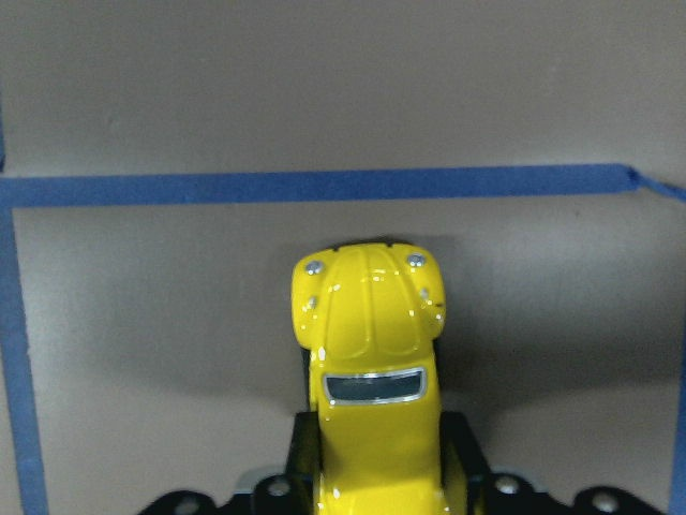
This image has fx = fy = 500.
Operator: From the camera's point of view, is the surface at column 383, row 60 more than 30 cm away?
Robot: No.
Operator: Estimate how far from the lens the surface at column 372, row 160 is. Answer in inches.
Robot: Around 6.6 in.
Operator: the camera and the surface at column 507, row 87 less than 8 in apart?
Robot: Yes.
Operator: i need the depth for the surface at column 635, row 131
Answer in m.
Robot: Around 0.166 m.
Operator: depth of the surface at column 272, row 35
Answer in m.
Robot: Around 0.162 m.
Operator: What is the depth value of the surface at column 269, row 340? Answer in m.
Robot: Around 0.177 m.
